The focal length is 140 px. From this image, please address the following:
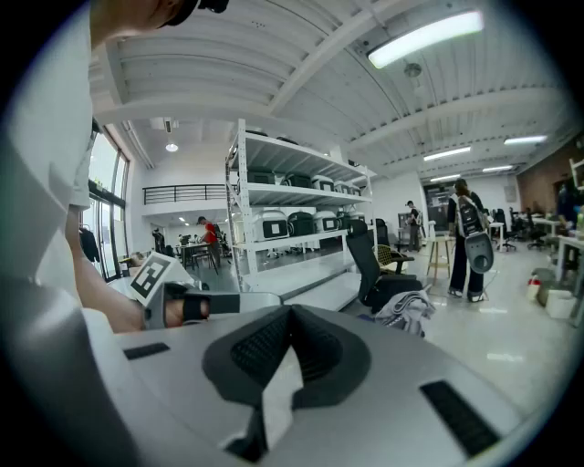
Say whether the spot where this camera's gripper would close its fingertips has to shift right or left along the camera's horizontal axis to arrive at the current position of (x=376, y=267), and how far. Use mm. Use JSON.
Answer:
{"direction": "right", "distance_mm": 874}

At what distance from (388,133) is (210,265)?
5465 mm

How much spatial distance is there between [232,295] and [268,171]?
48.19 inches

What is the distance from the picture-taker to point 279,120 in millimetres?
1698

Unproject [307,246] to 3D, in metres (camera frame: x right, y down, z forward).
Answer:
(0.516, 0.469, 5.017)

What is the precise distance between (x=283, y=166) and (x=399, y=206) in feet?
16.07

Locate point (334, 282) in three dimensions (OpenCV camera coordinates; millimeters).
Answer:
(657, 768, 2073)

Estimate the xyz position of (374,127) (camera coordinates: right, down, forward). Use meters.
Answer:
(1.598, -2.096, 2.067)

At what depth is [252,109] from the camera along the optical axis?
144.9 cm

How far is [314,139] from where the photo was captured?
2.22m

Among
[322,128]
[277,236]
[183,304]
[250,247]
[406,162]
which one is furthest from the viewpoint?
[406,162]

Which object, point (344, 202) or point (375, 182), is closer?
point (344, 202)

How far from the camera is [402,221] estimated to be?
13.839ft

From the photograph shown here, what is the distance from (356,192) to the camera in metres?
2.00

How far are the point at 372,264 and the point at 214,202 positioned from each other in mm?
6650

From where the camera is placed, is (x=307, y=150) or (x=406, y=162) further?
(x=406, y=162)

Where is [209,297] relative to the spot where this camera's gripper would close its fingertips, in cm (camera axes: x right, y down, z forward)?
(-7.9, 1.3, 1.5)

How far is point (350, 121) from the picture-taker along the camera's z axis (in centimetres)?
198.5

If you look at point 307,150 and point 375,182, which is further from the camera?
point 375,182

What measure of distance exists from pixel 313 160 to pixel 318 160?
0.06 metres

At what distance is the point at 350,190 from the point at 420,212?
11.293 ft

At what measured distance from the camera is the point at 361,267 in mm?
1103

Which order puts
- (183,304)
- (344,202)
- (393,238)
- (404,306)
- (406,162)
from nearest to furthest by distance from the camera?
1. (183,304)
2. (404,306)
3. (344,202)
4. (393,238)
5. (406,162)

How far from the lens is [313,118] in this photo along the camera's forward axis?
1922 mm

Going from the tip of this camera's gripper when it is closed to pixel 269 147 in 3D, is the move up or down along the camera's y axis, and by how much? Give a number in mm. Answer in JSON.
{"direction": "up", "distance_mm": 830}

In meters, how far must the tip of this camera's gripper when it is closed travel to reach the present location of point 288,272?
1.43

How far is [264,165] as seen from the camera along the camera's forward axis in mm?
1465
